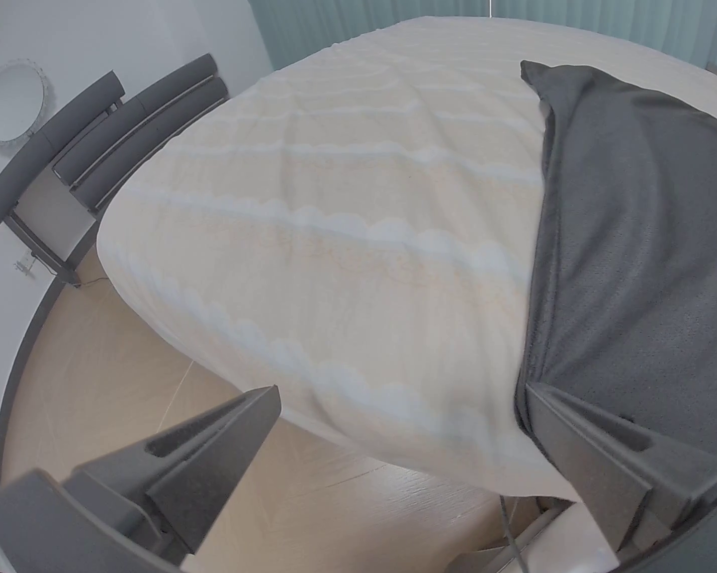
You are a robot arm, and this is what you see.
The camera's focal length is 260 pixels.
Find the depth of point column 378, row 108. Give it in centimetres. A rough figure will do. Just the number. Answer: 23
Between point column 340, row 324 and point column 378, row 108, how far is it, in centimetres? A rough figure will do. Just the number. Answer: 22
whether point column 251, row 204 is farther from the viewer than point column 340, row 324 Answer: Yes.
